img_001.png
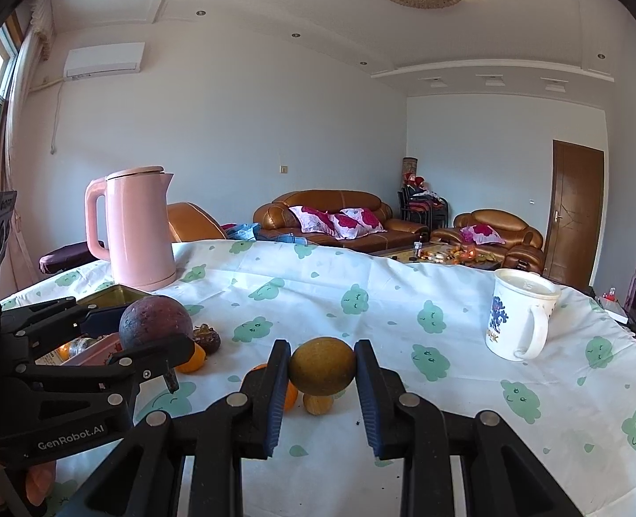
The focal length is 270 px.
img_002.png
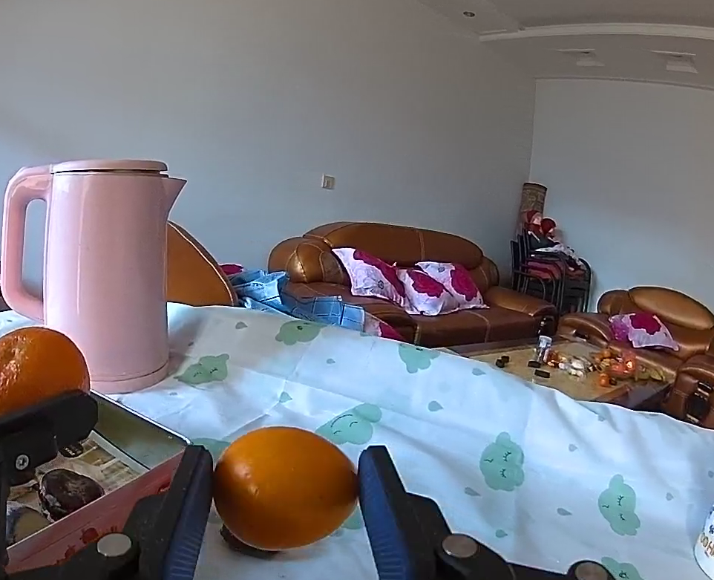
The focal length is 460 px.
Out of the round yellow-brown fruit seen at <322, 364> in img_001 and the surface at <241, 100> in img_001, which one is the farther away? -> surface at <241, 100> in img_001
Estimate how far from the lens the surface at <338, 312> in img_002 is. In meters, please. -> 1.68
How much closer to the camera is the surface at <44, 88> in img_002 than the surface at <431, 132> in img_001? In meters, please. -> 2.16
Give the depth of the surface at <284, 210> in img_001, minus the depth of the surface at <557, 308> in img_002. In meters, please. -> -0.79
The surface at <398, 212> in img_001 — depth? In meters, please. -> 4.40
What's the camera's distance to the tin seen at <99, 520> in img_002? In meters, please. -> 0.18
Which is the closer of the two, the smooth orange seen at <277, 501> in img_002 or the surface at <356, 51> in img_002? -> smooth orange seen at <277, 501> in img_002
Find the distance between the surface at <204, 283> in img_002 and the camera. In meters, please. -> 1.34
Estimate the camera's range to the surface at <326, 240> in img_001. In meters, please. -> 2.41
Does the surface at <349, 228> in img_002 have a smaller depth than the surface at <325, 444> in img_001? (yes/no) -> No.
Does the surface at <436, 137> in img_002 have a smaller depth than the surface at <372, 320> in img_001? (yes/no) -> No.
